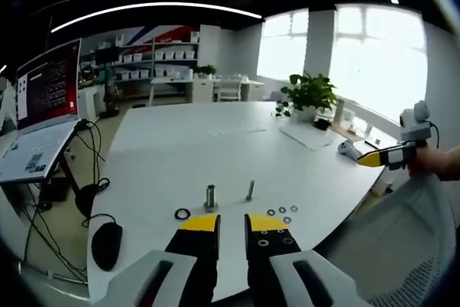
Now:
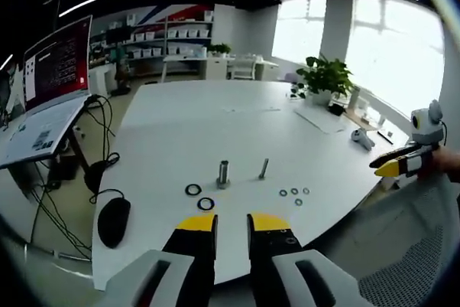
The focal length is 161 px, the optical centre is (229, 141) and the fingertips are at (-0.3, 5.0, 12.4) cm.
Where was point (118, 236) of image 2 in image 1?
[112, 260]
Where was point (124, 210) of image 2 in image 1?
[117, 234]
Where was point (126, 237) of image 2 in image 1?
[120, 261]
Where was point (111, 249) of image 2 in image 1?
[106, 272]
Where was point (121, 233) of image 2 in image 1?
[114, 257]
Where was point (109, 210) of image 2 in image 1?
[102, 234]
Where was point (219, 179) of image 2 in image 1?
[207, 203]
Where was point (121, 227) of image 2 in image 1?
[114, 251]
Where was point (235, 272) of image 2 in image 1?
[233, 287]
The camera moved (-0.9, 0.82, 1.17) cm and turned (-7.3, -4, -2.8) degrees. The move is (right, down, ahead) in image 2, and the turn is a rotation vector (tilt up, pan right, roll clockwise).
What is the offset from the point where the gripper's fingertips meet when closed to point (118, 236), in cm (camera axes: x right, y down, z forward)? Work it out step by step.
Same point in image 1: (112, 260)
Lens distortion: too large to triangulate
Estimated depth ≈ 20.3 cm
Right of the camera ≈ -20.4 cm
Down from the camera ≈ 17.5 cm
From the fingertips = (right, down, depth) − fingertips = (-20.4, 17.5, 20.3) − (-0.3, 5.0, 12.4) = (-20.1, 12.5, 7.9) cm
Would the fingertips close on that exact spot? no
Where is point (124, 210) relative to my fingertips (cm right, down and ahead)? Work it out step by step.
Same point in image 1: (117, 234)
Lens distortion: too large to triangulate
Estimated depth ≈ 25.1 cm
Right of the camera ≈ -20.9 cm
Down from the camera ≈ 13.7 cm
From the fingertips = (right, down, depth) − fingertips = (-20.9, 13.7, 25.1) − (-0.3, 5.0, 12.4) = (-20.6, 8.7, 12.7) cm
Would the fingertips close on that exact spot? no
